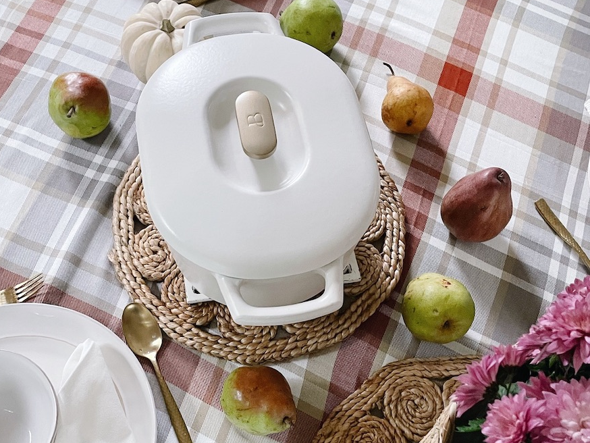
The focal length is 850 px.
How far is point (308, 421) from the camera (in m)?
0.947
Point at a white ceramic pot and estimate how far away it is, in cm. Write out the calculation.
Position in the image: (256, 169)
Edges: (219, 15), (293, 320)
Span in the image = √((293 − 219)² + (320 − 15)²) = 314 px
Real span ≈ 30.7 cm
Distance from the camera = focal length × real span / span in the image = 850 × 30.7 / 314 = 83.1 cm
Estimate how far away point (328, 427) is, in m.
0.924
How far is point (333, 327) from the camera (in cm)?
97.6
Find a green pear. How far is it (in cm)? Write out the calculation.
Position in the image: (258, 400)
Edges: (225, 378), (293, 424)
Span in the image = √((293 − 225)² + (424 − 378)²) = 82 px
Real span ≈ 8.7 cm
Distance from the camera = focal length × real span / span in the image = 850 × 8.7 / 82 = 90.2 cm
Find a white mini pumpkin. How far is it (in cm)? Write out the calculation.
Position in the image: (154, 35)
Edges: (129, 67), (182, 3)
Span in the image = √((182 − 129)² + (67 − 3)²) = 83 px
Real span ≈ 10.6 cm
Distance from the camera = focal length × real span / span in the image = 850 × 10.6 / 83 = 108.6 cm
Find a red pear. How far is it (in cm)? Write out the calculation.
Position in the image: (478, 205)
Edges: (452, 235), (507, 174)
Span in the image = √((507 − 452)² + (235 − 174)²) = 82 px
Real span ≈ 9.6 cm
Distance from the camera = focal length × real span / span in the image = 850 × 9.6 / 82 = 99.5 cm
